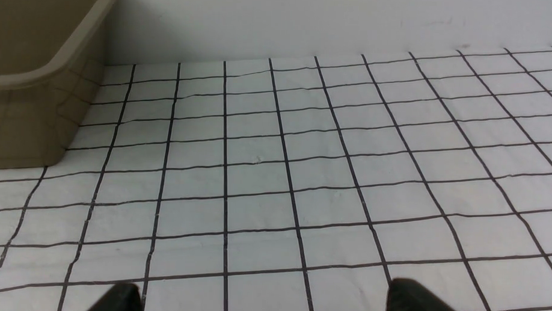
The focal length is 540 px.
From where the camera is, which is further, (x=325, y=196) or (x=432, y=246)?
(x=325, y=196)

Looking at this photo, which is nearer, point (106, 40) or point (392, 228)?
point (392, 228)

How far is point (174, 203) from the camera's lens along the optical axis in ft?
1.28

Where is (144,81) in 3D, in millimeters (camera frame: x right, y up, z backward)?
(-136, 77, -563)

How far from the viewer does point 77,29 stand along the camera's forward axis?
428 mm

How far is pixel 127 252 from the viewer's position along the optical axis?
34.7cm

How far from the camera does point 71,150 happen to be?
45.4 centimetres

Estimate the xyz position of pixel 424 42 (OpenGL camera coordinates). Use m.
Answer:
(0.156, 0.119, -0.593)

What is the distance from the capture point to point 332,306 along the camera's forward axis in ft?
1.01

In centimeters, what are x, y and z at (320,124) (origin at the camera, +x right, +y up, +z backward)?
(3.9, 2.6, -47.7)

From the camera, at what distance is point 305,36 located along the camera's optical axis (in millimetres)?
586

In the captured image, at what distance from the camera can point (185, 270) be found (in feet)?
1.09

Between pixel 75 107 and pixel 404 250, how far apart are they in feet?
0.97

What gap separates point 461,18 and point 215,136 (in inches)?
11.53

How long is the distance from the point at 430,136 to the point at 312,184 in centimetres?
11.7

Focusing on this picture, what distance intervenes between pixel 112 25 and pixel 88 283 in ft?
1.09

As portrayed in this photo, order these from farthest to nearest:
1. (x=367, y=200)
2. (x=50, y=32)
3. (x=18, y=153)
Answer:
(x=50, y=32) > (x=18, y=153) > (x=367, y=200)

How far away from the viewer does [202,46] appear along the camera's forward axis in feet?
1.93

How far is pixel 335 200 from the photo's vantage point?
38.8 cm

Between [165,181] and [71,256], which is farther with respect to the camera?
[165,181]

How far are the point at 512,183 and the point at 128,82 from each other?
14.65 inches

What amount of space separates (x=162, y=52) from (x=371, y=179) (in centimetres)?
29.7

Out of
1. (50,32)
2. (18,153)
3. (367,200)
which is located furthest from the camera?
(50,32)
